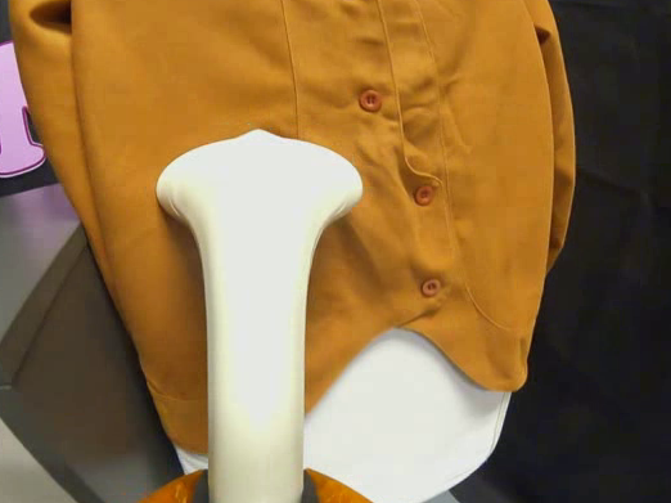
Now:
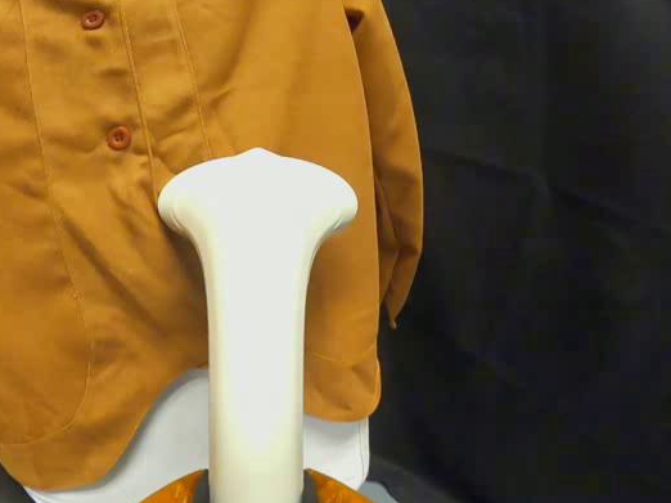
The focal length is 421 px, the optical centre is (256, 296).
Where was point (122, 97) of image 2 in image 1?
[376, 64]
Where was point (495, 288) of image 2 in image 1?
[592, 293]
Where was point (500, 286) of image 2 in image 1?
[597, 291]
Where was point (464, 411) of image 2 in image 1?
[545, 408]
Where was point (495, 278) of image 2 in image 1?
[594, 283]
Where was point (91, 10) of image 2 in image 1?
out of view
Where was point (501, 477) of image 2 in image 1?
[567, 475]
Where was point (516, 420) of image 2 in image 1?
[592, 419]
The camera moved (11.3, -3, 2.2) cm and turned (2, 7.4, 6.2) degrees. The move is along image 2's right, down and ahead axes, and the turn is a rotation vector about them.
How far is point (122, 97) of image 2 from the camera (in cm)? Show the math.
Match in image 1: (376, 64)
Lens distortion: too large to triangulate
Estimated depth ≈ 22.5 cm
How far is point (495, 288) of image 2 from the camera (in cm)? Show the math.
Match in image 1: (592, 293)
Lens distortion: too large to triangulate
Estimated depth ≈ 59.5 cm
